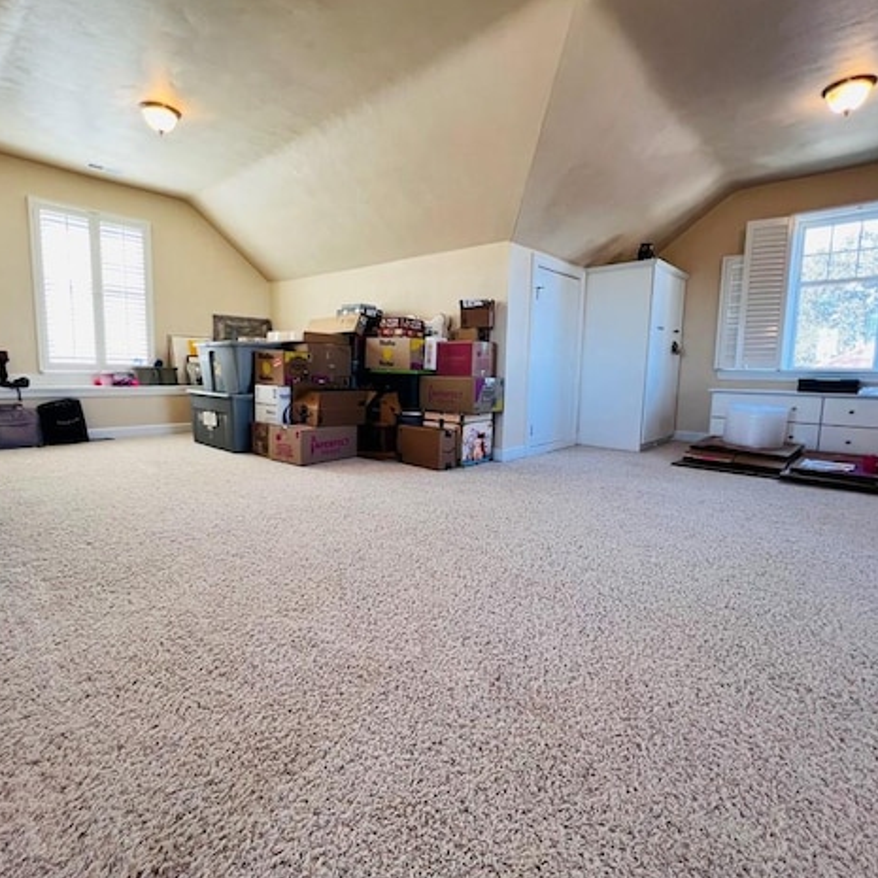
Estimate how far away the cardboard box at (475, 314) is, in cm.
404.3
